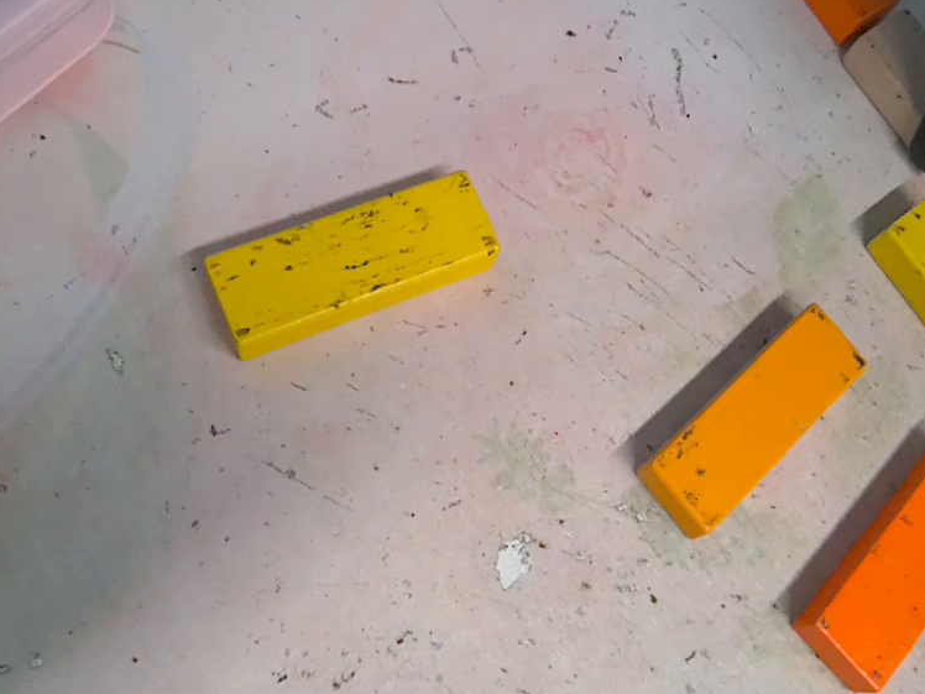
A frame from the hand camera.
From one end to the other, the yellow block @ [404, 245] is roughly 3.4 in.
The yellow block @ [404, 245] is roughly 1.2 in across.
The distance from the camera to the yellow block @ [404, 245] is 10.4 in.
